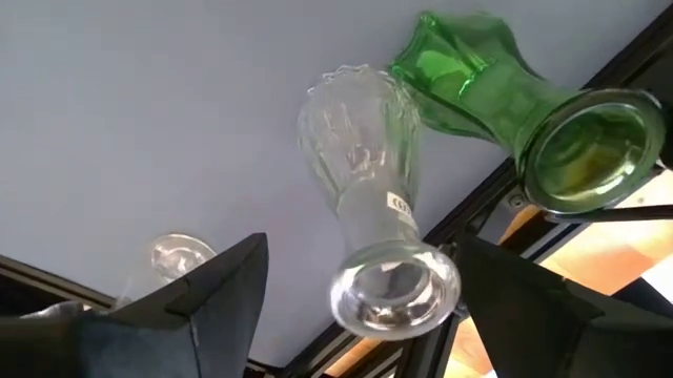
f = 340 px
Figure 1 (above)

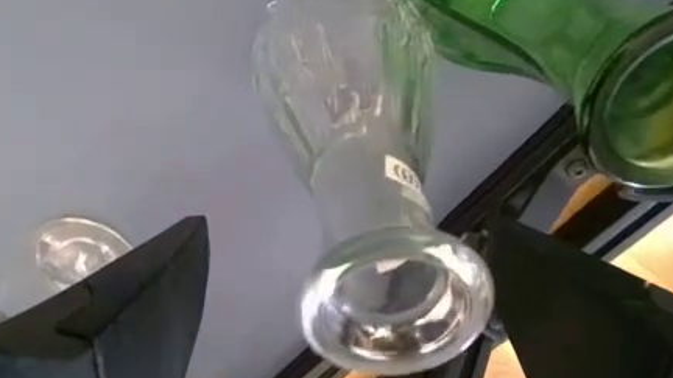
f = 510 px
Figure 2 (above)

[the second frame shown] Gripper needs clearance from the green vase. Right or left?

left

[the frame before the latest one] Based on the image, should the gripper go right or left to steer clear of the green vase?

left

